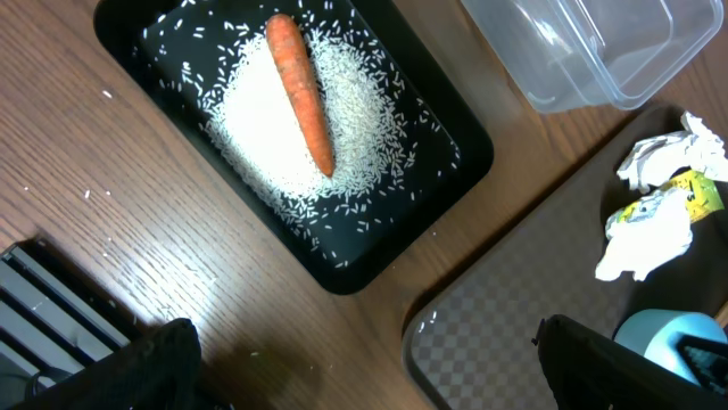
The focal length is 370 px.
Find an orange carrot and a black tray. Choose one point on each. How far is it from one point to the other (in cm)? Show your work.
Orange carrot: pixel (287, 46), depth ≈ 28.0 cm
Black tray: pixel (456, 144), depth ≈ 34.4 cm
Offset in the image plane ≈ 15.8 cm
Depth offset = 34.4 - 28.0 = 6.4 cm
Straight-line distance = √(offset in the image plane² + depth offset²) = √(15.8² + 6.4²) = 17.0 cm
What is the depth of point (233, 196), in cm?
30.3
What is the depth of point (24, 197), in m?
0.268
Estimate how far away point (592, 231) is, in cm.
38.8
